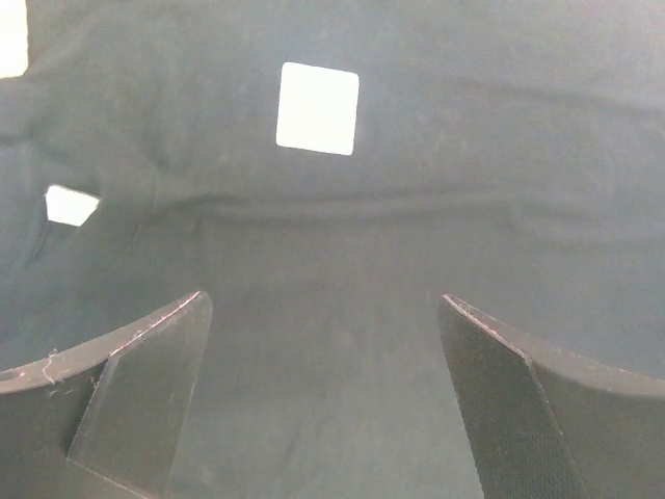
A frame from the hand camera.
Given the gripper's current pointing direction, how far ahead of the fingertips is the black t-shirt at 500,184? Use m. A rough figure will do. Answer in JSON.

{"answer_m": 0.15}

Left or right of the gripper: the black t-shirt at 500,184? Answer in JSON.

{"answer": "right"}

